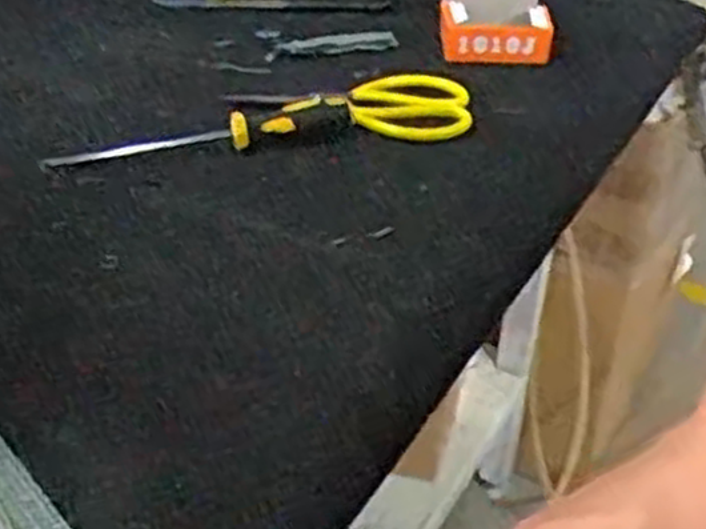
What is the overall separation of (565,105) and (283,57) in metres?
0.273

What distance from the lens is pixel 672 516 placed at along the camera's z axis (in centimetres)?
31.3

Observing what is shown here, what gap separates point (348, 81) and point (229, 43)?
0.126 meters

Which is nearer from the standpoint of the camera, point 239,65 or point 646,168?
point 239,65

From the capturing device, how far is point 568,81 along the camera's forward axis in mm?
914

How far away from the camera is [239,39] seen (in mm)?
1000

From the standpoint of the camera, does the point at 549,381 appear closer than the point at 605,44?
No

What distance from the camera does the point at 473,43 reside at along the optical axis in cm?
94.9

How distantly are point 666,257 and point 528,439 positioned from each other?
0.336m

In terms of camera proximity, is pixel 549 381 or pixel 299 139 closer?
pixel 299 139

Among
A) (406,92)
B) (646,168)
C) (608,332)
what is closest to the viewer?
(406,92)

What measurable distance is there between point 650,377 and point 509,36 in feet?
2.717

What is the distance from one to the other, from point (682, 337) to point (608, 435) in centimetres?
19.9

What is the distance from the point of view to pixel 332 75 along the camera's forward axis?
97.4 centimetres

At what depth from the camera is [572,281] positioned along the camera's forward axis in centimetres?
131.1

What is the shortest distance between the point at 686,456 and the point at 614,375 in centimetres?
119.7

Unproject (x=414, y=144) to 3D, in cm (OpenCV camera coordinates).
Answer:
(5.3, -10.3, 85.5)

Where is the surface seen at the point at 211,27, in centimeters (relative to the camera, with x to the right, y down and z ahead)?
(-14.6, -24.4, 101.7)

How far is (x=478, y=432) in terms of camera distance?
127.4 cm

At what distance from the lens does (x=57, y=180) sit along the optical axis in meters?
0.786

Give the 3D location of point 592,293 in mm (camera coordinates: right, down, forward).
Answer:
(310, 37, 1312)

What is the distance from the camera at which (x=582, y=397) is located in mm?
1443

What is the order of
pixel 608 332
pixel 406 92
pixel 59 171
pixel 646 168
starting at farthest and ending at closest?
pixel 608 332 > pixel 646 168 > pixel 406 92 > pixel 59 171
